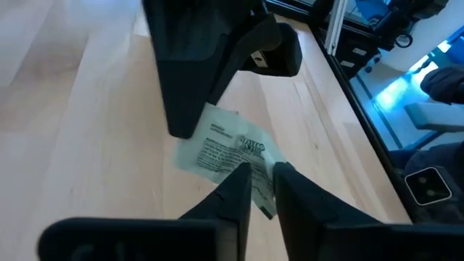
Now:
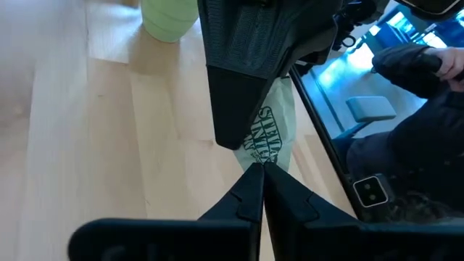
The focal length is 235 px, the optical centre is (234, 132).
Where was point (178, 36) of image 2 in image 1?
hidden
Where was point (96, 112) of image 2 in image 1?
[132, 74]
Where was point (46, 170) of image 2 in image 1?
[81, 112]
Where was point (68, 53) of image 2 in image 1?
[116, 29]
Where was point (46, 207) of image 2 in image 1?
[76, 140]
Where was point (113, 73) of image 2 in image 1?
[151, 47]
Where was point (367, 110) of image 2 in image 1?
[431, 116]
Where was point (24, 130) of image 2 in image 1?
[70, 79]
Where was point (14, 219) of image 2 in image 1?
[50, 143]
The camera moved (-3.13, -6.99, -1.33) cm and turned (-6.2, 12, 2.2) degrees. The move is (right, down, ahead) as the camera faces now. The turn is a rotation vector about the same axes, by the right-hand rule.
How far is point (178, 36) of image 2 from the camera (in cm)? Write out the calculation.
Same point in image 1: hidden, so can't triangulate
Depth: about 36.3 cm
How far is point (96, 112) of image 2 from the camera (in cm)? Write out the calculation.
Same point in image 1: (132, 74)
Lens distortion: small
Without the rotation = (132, 74) rotated by (6.2, -12, -2.2) degrees = (58, 42)
Parallax in y = 42 - 112 = -70 px
Pixels from centre = 42 - 132 = -90 px
Depth = (focal length * move down - pixels from centre * move ahead) / parallax = (235 * (-6.99) - (-90) * (-1.33)) / (-70) = (-1642.65 - 119.7) / (-70) = -1762.35 / (-70) = 25.2 cm
